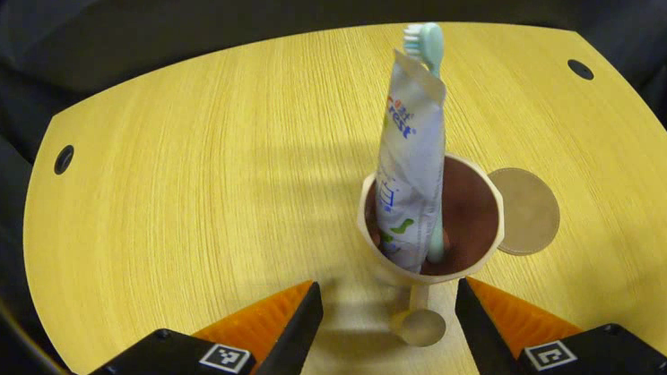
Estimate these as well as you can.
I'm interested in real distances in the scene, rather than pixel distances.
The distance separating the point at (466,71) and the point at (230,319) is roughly 399 millimeters.
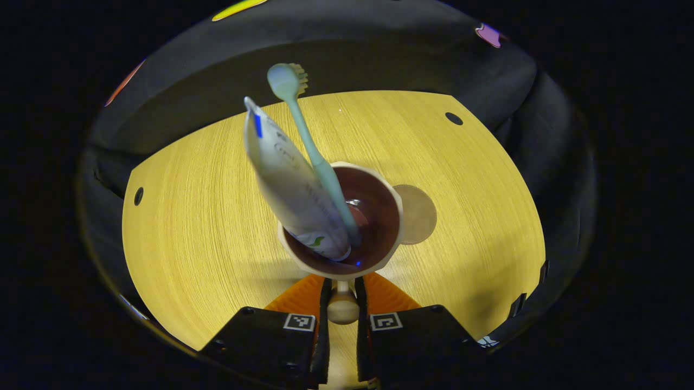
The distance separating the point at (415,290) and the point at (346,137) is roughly 308 millimeters.
